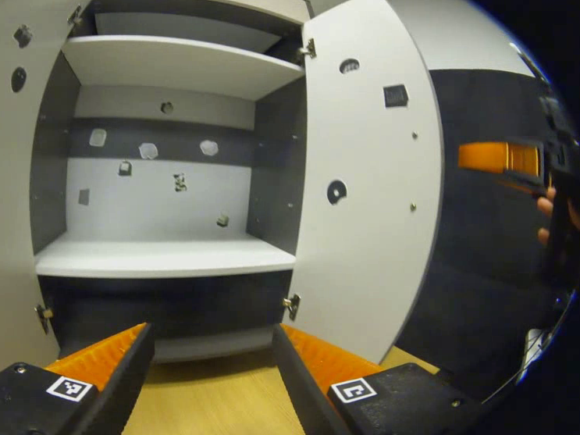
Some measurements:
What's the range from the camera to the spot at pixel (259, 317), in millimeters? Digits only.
518

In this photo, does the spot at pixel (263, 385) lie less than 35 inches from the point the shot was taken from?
Yes.

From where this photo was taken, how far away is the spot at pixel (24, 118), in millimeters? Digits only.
145

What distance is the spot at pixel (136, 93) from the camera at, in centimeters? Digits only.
45.6

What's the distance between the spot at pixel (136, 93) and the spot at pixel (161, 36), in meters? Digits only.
0.211

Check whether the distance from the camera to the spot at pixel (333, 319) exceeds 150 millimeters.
Yes.

